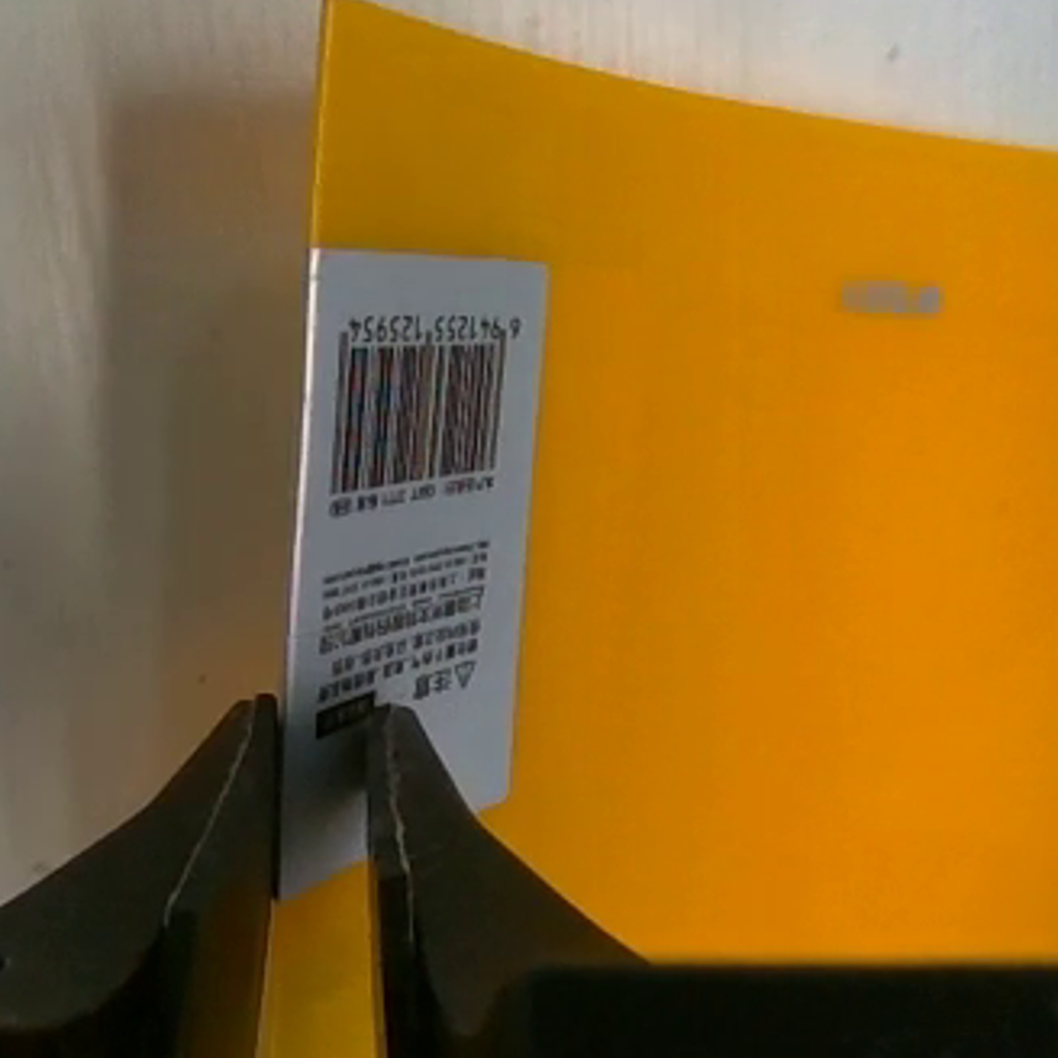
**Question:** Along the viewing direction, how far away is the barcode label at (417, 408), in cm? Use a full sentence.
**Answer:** The barcode label at (417, 408) lies at roughly 14.3 cm from the camera.

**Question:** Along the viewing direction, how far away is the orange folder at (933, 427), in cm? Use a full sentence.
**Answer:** The orange folder at (933, 427) lies at roughly 21.5 cm from the camera.

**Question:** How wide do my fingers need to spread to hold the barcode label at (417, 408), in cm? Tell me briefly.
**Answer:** In reality, the barcode label at (417, 408) is 1.5 cm wide.

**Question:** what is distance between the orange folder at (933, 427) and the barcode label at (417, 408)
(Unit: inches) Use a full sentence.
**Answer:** Measured point to point, the orange folder at (933, 427) and the barcode label at (417, 408) are 4.6 in apart.

